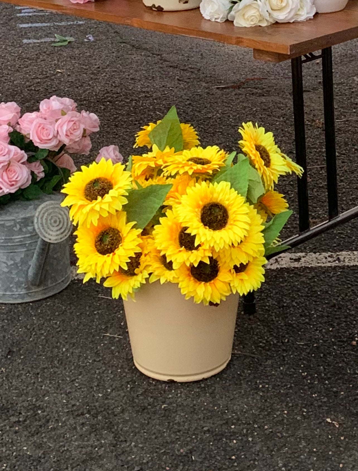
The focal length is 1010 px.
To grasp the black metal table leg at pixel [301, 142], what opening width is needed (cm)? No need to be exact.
I'd estimate 2 cm.
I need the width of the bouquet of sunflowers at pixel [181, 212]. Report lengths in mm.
roughly 459 mm
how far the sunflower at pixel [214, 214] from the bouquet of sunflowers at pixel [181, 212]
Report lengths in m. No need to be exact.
Looks like 0.06 m.
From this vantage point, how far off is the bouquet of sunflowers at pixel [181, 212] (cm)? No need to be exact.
192 cm or so.
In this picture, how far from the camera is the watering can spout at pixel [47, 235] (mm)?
The camera is 2179 mm from the watering can spout at pixel [47, 235].
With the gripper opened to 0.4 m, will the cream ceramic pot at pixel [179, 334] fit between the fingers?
yes
